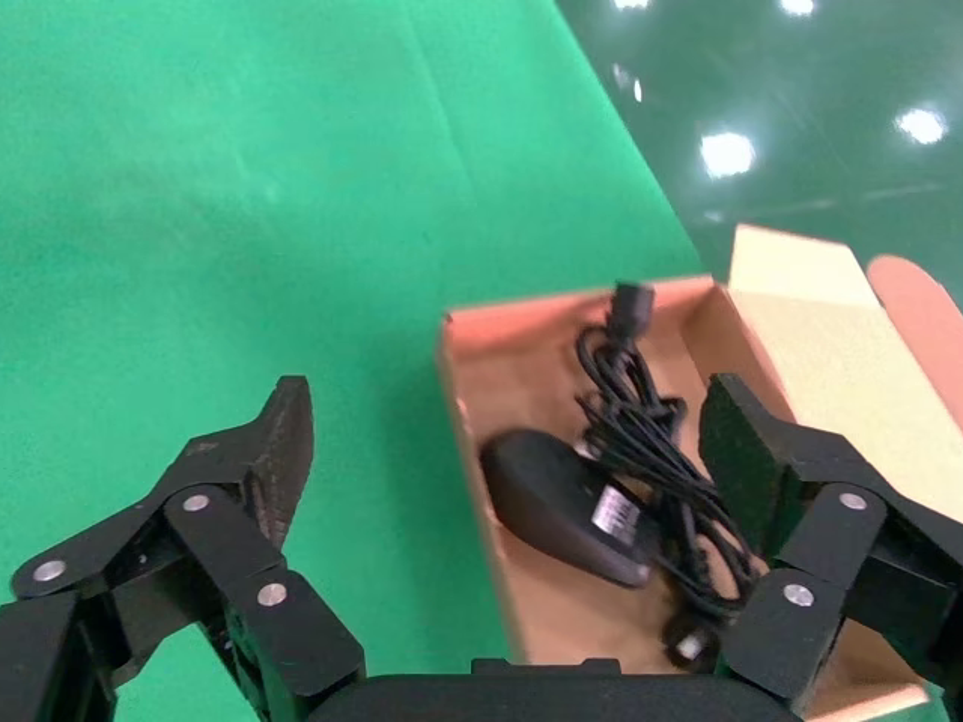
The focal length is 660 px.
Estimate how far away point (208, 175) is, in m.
0.438
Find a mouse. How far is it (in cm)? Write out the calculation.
Location: (557, 504)
Edges: (483, 448), (652, 569)
Span in pixels = √((652 - 483)² + (569 - 448)²) = 208 px
Actual span ≈ 10.1 cm
Distance = focal length · actual span / span in pixels = 660 · 10.1 / 208 = 32.0 cm
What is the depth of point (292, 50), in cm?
51.7
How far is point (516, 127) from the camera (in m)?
0.507
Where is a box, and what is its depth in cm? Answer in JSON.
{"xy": [465, 408], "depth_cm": 37.1}
